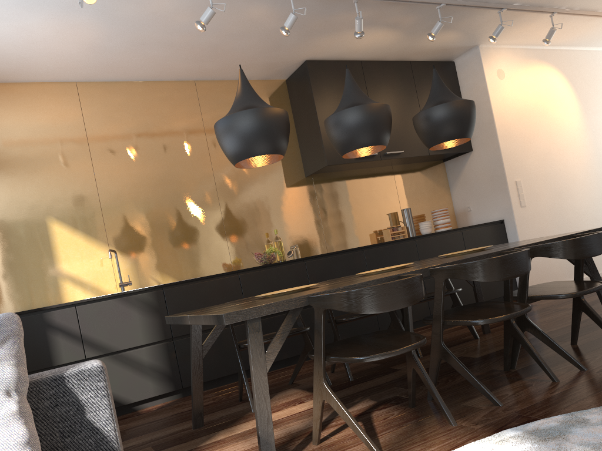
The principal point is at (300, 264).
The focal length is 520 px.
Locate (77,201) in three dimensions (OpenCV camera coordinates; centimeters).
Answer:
(-191, -54, 445)

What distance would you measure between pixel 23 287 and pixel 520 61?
561cm

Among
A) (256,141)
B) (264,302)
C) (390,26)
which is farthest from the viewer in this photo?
(390,26)

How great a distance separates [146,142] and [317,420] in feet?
11.1

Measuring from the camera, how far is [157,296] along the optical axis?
3982mm

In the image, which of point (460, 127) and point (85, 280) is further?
point (85, 280)

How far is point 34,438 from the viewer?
3.88ft

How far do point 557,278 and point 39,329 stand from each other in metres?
5.18

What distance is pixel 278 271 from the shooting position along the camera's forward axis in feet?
14.6

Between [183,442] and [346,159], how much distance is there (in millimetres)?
3273

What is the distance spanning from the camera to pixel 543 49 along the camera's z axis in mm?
6097

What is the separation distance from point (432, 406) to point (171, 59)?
3.58 m

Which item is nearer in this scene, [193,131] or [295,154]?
[193,131]

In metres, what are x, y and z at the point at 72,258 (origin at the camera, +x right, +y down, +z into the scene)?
(-1.93, -0.05, 4.39)

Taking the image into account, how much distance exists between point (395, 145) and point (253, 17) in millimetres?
2076

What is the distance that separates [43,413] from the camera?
1.33m

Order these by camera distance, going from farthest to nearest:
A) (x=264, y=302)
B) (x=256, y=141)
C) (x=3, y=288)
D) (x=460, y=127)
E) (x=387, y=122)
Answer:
1. (x=3, y=288)
2. (x=460, y=127)
3. (x=387, y=122)
4. (x=256, y=141)
5. (x=264, y=302)

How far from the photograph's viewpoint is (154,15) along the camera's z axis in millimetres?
3734

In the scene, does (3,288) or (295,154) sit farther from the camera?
(295,154)

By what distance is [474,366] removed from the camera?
10.4 feet

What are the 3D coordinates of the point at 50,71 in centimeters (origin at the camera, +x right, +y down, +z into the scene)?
(-206, -158, 426)

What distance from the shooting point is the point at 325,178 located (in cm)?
558

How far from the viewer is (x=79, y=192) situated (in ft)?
14.6
